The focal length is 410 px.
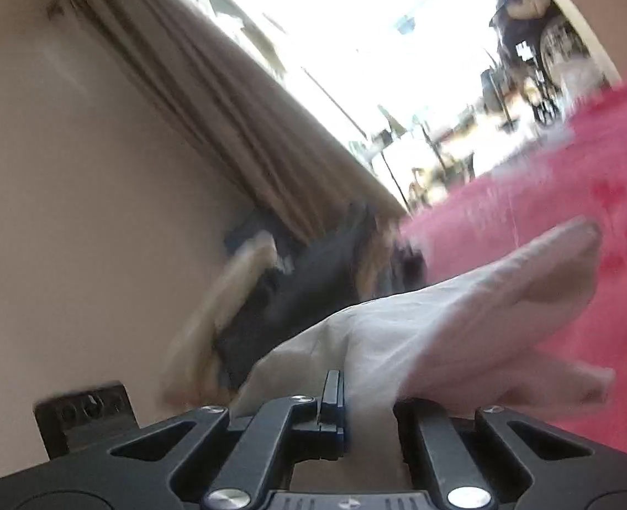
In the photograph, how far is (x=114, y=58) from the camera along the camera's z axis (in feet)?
6.027

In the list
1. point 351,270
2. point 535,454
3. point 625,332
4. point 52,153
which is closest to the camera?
point 535,454

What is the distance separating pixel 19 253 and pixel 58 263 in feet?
0.573

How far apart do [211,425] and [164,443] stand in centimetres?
1.1

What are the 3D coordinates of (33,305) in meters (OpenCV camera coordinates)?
(-1.034, 0.161, 1.250)

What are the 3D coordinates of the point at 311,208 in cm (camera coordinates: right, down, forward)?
(-1.0, -22.7, 203.0)

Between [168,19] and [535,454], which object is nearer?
[535,454]

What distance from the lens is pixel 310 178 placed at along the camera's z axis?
1924 mm

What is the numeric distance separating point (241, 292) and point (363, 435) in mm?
678

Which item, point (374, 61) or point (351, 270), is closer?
point (351, 270)

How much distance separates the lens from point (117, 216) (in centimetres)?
168.5

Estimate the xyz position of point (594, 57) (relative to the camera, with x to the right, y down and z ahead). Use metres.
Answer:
(1.145, -0.864, 1.290)

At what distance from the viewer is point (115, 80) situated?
6.214 feet

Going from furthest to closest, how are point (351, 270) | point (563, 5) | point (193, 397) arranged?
point (563, 5)
point (193, 397)
point (351, 270)

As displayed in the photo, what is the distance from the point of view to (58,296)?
52.82 inches

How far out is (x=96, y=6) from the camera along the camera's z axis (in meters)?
1.628

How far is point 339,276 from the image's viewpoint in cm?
54.2

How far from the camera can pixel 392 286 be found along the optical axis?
58.5 centimetres

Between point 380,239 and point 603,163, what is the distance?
0.376m

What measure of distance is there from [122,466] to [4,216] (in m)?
1.737

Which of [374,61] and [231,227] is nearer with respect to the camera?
[231,227]

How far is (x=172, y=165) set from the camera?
6.752ft

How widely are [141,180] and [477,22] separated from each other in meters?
2.681
